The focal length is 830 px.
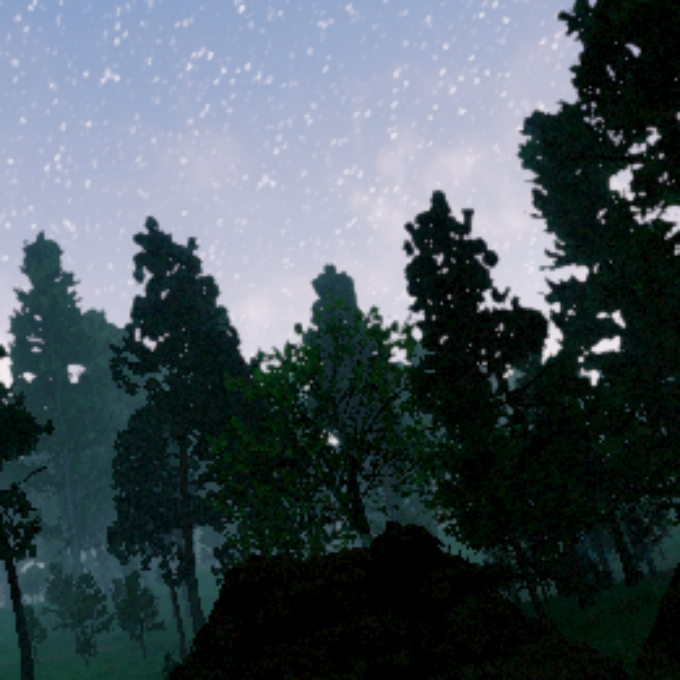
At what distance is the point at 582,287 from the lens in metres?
75.5

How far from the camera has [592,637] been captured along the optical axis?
41.2 metres

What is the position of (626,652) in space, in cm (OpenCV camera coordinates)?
(1170, 1309, 3554)

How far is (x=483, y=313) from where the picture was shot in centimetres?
5039

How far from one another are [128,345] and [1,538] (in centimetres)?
2290

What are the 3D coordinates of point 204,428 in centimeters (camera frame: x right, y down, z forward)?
(-1191, 782, 7113)

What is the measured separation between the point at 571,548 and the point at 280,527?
25.1 meters

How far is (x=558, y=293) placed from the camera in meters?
74.7

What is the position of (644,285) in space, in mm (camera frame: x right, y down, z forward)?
(11626, -1957, 34731)

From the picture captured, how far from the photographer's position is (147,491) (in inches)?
3000

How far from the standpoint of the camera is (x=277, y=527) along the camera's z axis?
5834 centimetres

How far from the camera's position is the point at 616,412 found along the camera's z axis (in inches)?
2333

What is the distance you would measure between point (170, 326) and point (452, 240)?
34.3 metres

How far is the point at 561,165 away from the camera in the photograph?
69.6 metres

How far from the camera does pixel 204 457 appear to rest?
70.5 meters
